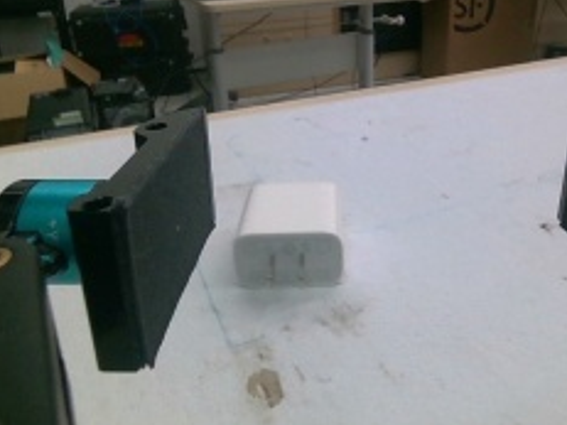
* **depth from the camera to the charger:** 9 inches
